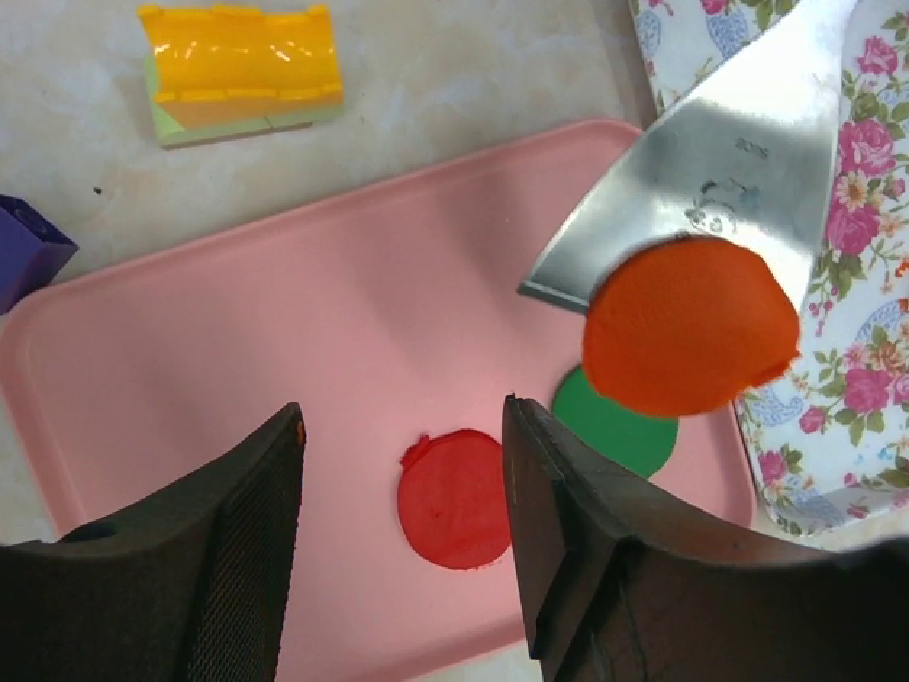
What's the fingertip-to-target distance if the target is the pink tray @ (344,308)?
~14.1 cm.
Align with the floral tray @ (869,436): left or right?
Right.
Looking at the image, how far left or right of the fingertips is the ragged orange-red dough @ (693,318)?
Right 7.6 cm.
